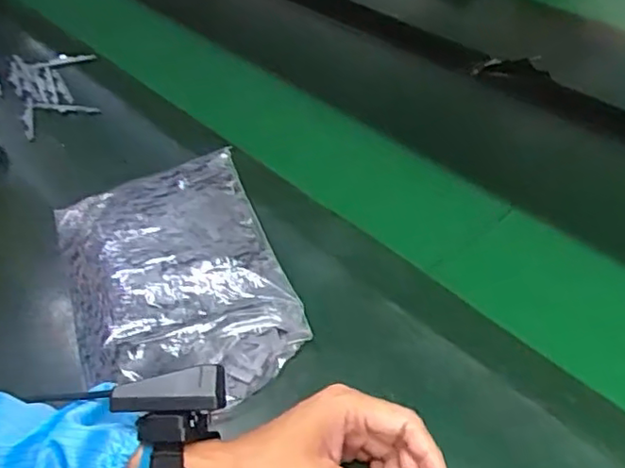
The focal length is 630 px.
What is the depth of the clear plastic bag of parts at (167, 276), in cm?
55.5
